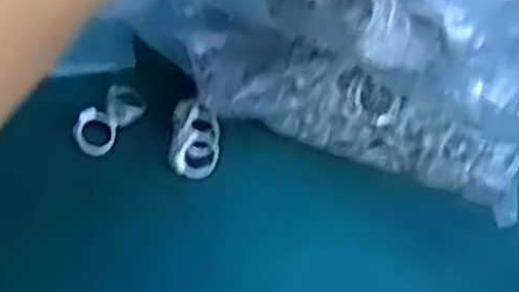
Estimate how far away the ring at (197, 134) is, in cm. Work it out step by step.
Opposite edges: (198, 101), (189, 179)
Physical span: about 4.0 cm
Span in pixels = sqrt((198 - 189)^2 + (179 - 101)^2) = 79 px
Focal length: about 840 px
Distance = focal length * physical span / span in pixels = 840 * 4.0 / 79 = 42.5 cm
